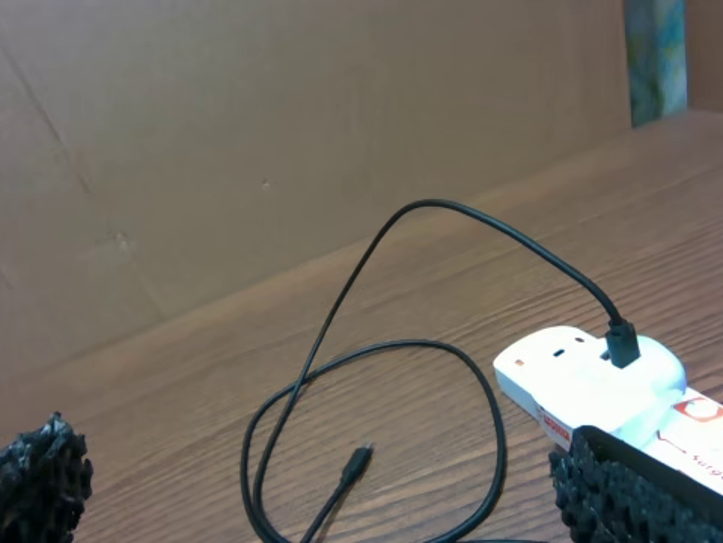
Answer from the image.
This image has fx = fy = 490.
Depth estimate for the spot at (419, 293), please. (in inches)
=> 19.4 inches
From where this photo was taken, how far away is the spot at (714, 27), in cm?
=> 59.2 centimeters
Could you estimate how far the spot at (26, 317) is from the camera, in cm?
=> 59.5 centimeters
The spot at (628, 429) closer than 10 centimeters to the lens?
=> No
